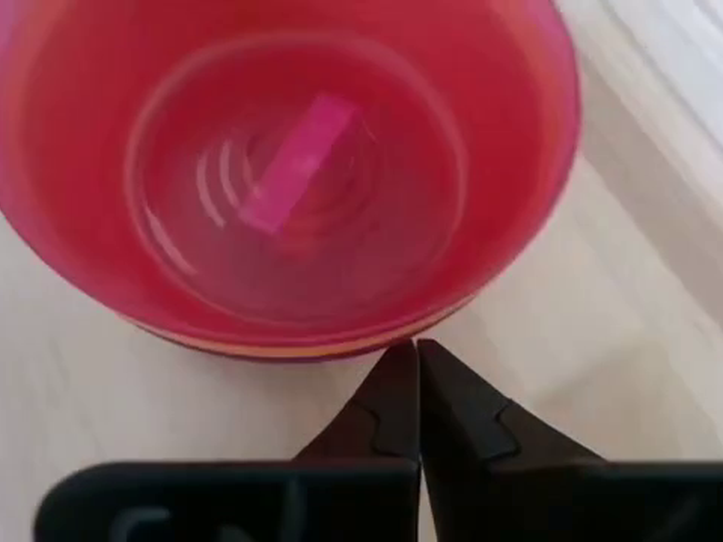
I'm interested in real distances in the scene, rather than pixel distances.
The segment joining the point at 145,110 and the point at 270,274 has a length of 0.055 meters.
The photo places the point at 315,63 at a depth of 0.141 meters.
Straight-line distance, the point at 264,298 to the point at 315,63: 0.069 meters.
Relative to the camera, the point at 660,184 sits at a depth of 0.165 meters.
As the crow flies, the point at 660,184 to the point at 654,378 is 0.068 meters.
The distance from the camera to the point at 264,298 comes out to 0.132 meters.
